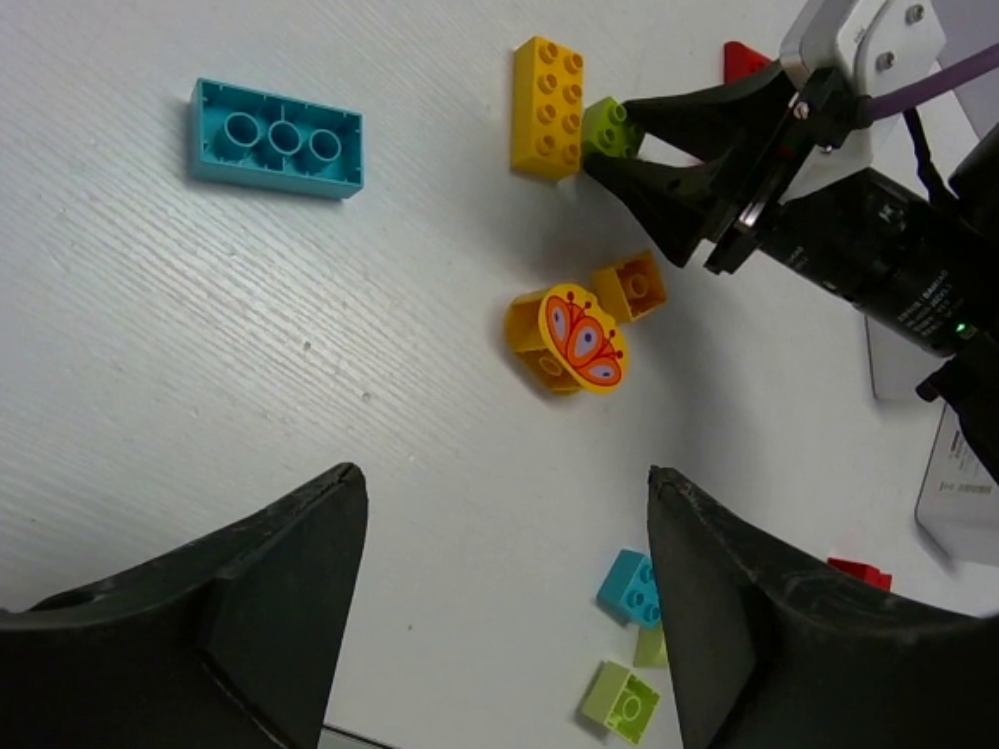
After a horizontal mirror of the image, is the cyan lego near (263, 140) found to the right or left of the butterfly?
Answer:
Right
Scanning the image column by column from right to left, which do you reach first, the butterfly or the cyan lego near (263, 140)?
Answer:
The butterfly
